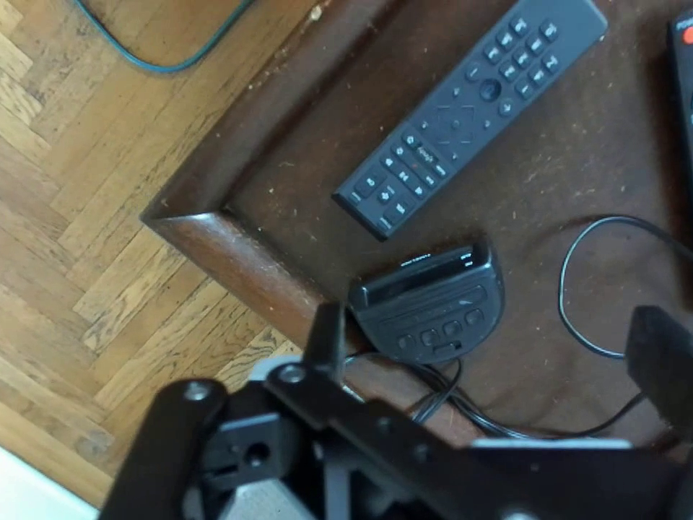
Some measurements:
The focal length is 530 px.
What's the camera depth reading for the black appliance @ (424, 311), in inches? 12.8
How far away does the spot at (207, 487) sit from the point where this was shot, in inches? 3.6
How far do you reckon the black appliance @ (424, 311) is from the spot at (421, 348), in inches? 1.1
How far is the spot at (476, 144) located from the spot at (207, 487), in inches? 10.2
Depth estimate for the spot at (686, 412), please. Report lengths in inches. 4.9
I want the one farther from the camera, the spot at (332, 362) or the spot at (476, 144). spot at (476, 144)
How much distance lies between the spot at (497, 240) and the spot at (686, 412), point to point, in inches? 9.1
